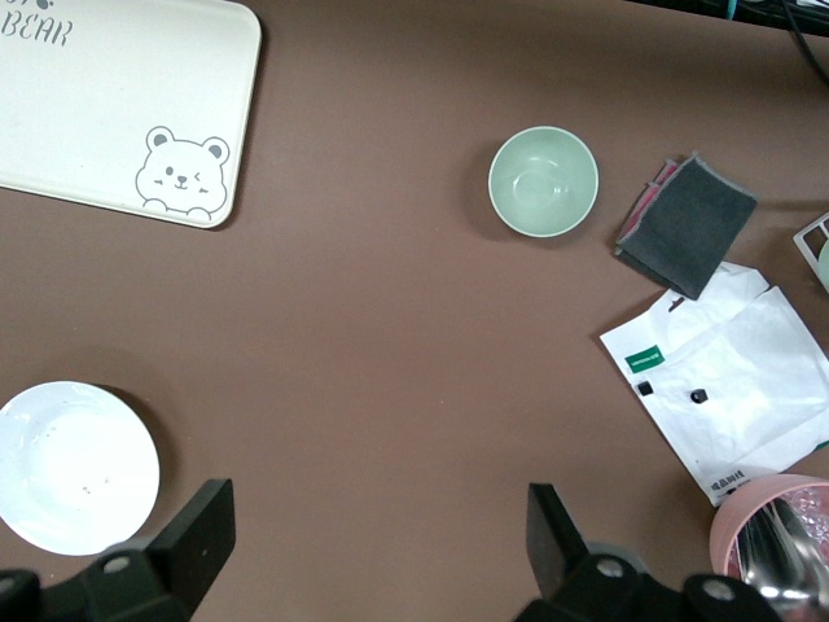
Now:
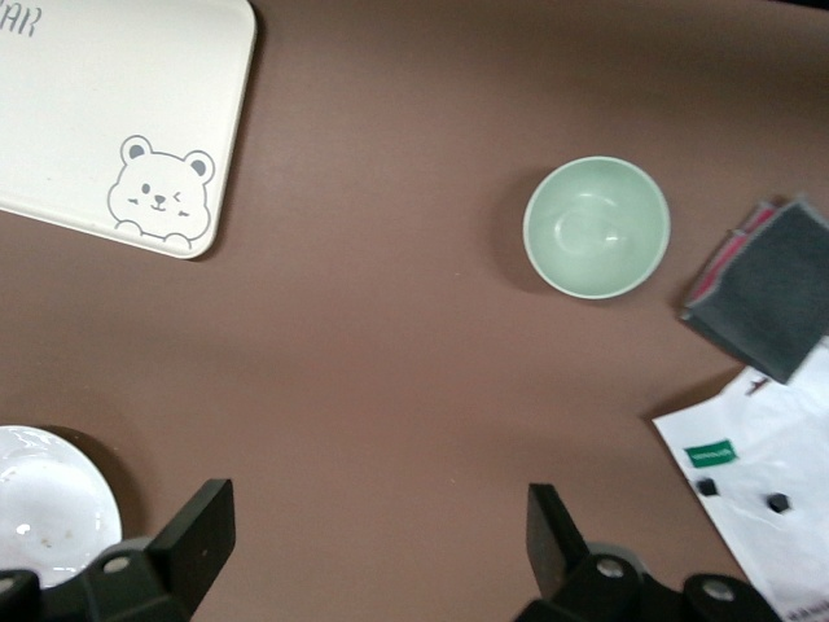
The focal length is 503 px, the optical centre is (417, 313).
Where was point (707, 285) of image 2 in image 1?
[632, 226]
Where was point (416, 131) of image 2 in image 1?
[397, 115]
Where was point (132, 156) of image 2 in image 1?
[156, 143]
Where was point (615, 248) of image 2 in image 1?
[560, 199]
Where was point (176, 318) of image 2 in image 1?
[199, 280]
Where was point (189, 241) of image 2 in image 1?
[209, 214]
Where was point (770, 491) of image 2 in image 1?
[692, 388]
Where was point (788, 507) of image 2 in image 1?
[706, 398]
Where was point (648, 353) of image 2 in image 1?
[591, 284]
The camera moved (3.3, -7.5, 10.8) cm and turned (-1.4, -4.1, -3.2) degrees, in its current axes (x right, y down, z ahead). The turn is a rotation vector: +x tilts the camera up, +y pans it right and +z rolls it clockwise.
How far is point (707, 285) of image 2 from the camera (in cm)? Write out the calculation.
In image 1: (632, 226)
Lens distortion: small
With the camera's turn undone = (632, 226) rotated by (1.4, 4.1, 3.2) degrees = (682, 224)
Disparity in y = 224 − 285 = -61 px
Pixels from centre = 224 − 313 = -89 px
Depth = (focal length × move down − pixels from centre × move ahead) ÷ disparity = (503 × (-7.5) − (-89) × 10.8) ÷ (-61) = (-3772.5 − (-961.2)) ÷ (-61) = -2811.3 ÷ (-61) = 46.1 cm
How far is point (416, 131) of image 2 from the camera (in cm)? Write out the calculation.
In image 1: (397, 115)
Lens distortion: small
With the camera's turn undone = (397, 115) rotated by (1.4, 4.1, 3.2) degrees = (445, 101)
Disparity in y = 101 − 131 = -30 px
Pixels from centre = 101 − 313 = -212 px
Depth = (focal length × move down − pixels from centre × move ahead) ÷ disparity = (503 × (-7.5) − (-212) × 10.8) ÷ (-30) = (-3772.5 − (-2289.6)) ÷ (-30) = -1482.9 ÷ (-30) = 49.4 cm
